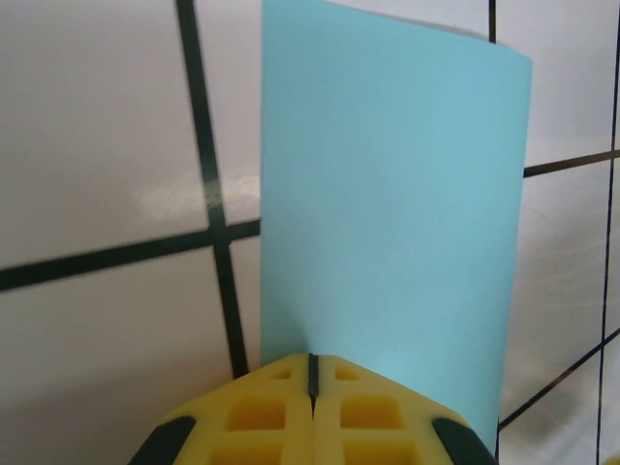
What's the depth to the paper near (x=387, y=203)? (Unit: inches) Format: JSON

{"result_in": 4.1}

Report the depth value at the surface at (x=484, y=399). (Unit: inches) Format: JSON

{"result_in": 5.7}

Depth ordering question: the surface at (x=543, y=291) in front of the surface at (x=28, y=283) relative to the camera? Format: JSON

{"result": false}

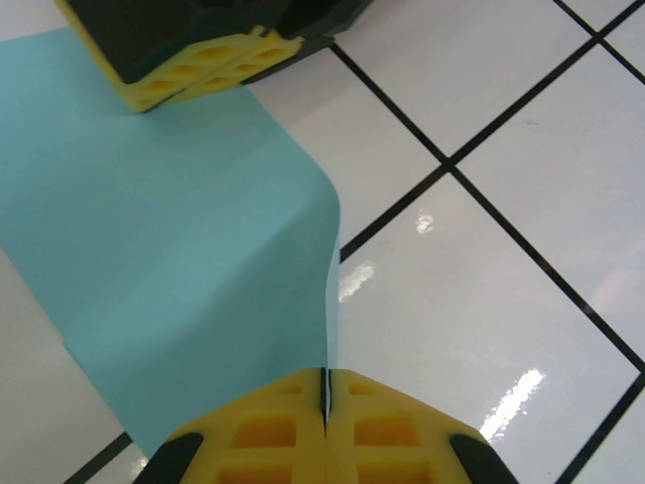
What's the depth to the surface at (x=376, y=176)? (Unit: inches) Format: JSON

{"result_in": 5.7}

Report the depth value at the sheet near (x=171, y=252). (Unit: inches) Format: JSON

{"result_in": 5.1}

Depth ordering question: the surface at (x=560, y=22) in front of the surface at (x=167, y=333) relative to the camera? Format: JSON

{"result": false}

